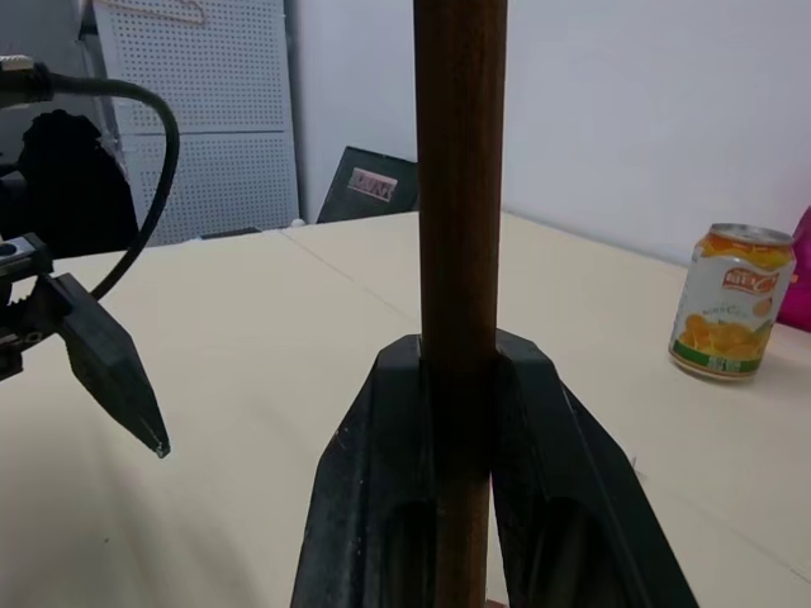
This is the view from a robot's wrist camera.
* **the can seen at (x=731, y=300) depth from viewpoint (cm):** 35
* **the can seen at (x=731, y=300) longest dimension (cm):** 12
